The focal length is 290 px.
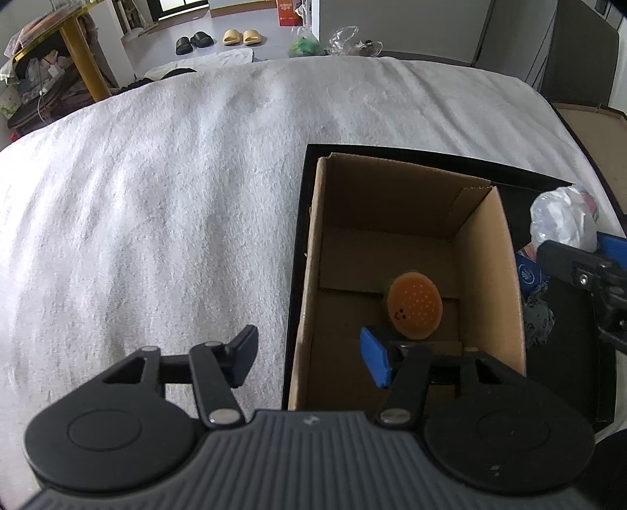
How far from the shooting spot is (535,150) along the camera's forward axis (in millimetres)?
348

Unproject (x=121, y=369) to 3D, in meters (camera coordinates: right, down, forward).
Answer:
(-0.061, 0.035, 0.076)

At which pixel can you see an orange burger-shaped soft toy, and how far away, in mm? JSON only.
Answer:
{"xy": [414, 306], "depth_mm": 216}

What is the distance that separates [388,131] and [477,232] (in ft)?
0.715

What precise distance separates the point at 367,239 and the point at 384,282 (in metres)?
0.044

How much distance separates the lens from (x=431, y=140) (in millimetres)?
356

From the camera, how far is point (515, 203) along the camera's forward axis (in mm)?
297

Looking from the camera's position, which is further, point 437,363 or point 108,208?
point 108,208

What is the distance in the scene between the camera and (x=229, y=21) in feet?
5.133

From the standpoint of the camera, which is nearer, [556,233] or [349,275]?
[556,233]

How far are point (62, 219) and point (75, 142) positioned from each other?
211 millimetres

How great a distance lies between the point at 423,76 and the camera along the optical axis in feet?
1.418

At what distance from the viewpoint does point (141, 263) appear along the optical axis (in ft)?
0.935

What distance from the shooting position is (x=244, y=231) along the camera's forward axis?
297 mm

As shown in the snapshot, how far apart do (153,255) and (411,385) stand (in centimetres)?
29.6

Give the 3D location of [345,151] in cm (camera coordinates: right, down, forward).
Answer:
(3.9, -11.9, 29.8)

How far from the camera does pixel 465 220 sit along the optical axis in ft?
0.766

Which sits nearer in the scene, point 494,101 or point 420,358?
point 420,358
